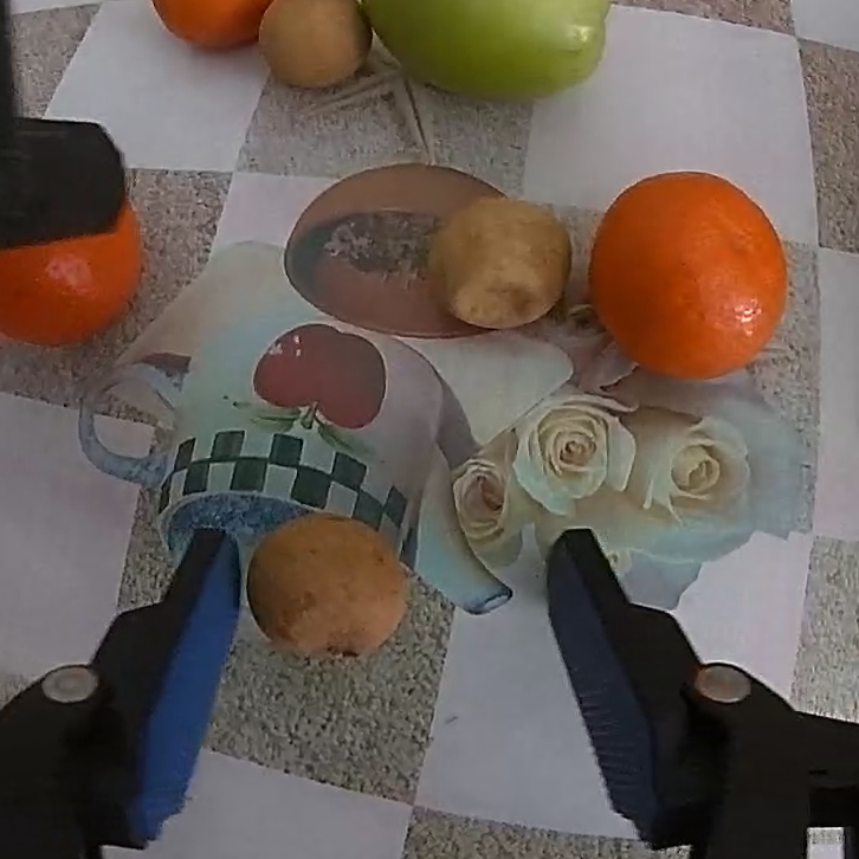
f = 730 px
Question: How much jaw opening does the small brown fruit at (328, 591) require, in inches? Tell me briefly.
Answer: 1.0 inches

Question: Which one is more distant from the lens: the green mango at (485, 13) or the small orange at (689, 259)? Tell me briefly.
Answer: The green mango sits farther back.

